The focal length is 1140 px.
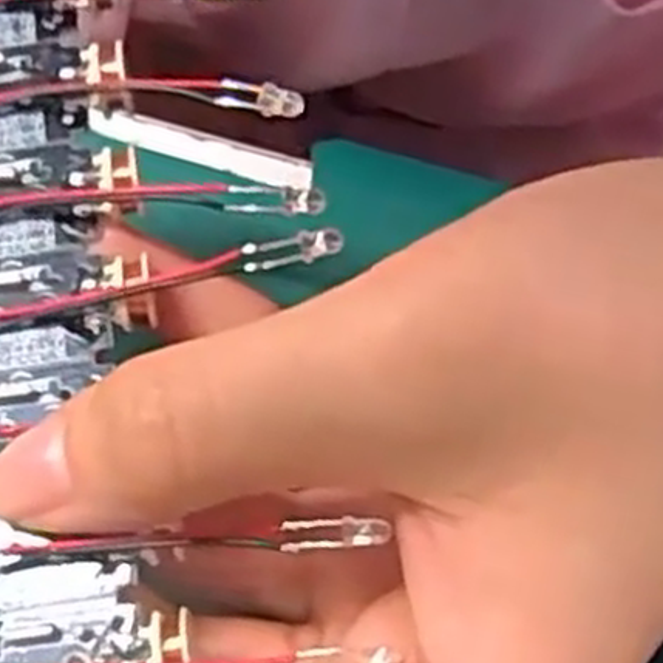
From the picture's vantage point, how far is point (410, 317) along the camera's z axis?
12.2cm

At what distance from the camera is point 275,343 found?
0.407 feet

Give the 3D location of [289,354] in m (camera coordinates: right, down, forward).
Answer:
(-0.004, 0.003, 0.123)

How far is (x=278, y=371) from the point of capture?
0.123m

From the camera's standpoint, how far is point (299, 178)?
0.238 meters

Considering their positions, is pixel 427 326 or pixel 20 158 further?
pixel 20 158

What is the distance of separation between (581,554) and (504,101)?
15.0 cm

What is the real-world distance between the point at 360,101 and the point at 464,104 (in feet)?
0.077

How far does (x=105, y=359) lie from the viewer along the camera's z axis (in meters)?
0.150

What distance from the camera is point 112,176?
155 mm

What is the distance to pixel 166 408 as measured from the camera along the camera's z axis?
12.3cm

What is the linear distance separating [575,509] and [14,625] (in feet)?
0.226

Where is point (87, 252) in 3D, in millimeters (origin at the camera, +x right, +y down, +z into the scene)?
(-33, -10, 156)

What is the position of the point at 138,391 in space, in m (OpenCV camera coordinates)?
(-0.021, 0.007, 0.125)

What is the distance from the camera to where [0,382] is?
149mm

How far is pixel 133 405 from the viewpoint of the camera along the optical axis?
12.4cm

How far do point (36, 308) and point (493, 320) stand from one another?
0.063 meters
